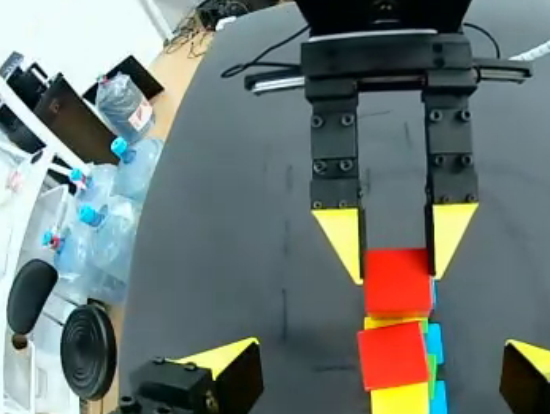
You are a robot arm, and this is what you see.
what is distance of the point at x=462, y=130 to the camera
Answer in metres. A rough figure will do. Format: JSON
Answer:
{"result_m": 0.13}
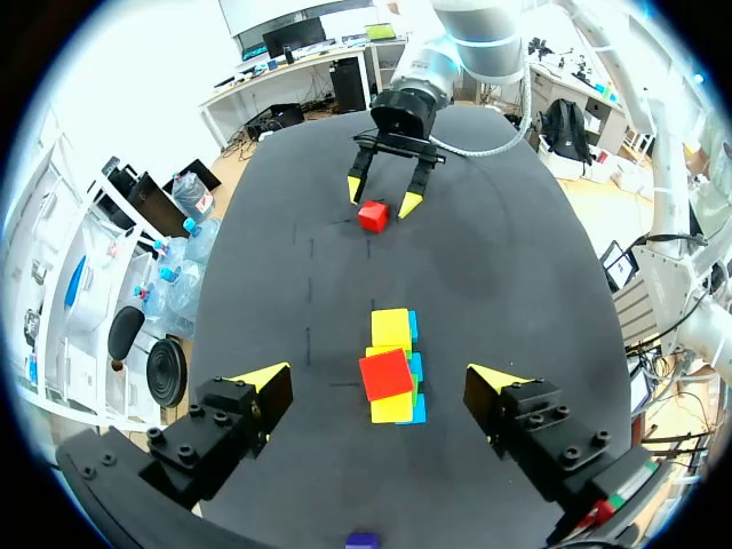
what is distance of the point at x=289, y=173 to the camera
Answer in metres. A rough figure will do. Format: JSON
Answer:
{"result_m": 0.44}
